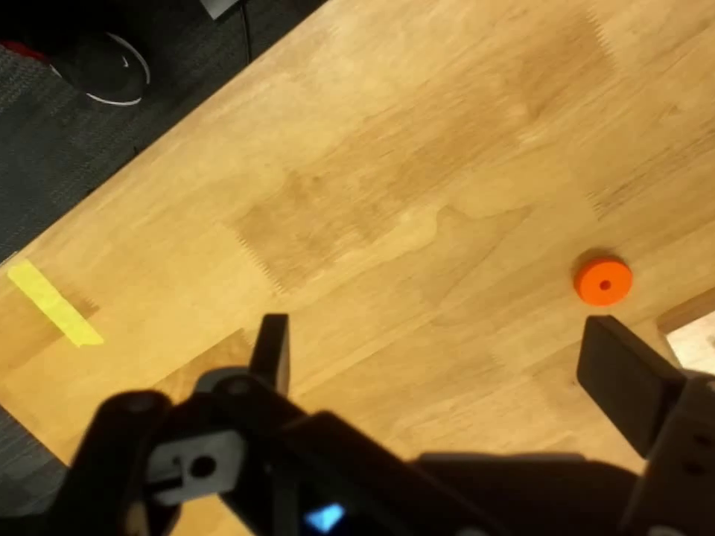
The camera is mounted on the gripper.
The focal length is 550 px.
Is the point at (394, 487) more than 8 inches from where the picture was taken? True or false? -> false
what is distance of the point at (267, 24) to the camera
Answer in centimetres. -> roughly 109.9 centimetres
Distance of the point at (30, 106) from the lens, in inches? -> roughly 46.8 inches
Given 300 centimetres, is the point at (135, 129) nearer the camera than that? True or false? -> true
